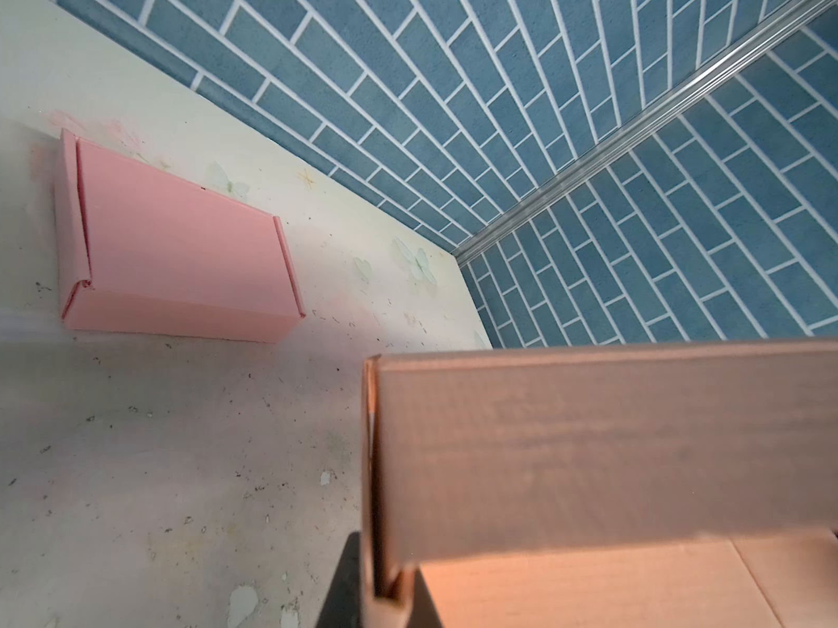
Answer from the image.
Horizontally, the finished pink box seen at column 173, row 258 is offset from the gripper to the left.
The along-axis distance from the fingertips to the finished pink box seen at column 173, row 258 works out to 0.169 meters.
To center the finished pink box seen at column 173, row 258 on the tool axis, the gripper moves 0.128 meters to the left and 0.031 meters up.
